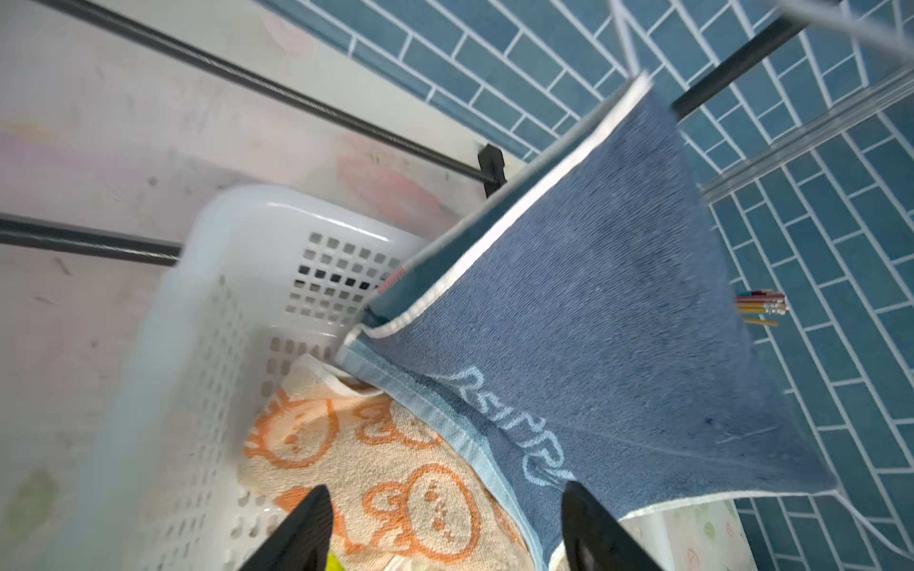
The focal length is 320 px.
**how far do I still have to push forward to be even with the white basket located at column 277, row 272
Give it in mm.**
126mm

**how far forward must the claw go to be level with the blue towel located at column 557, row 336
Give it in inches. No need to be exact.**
3in

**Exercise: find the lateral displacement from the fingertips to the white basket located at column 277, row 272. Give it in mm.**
106mm to the left

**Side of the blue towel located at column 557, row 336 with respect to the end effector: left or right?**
right

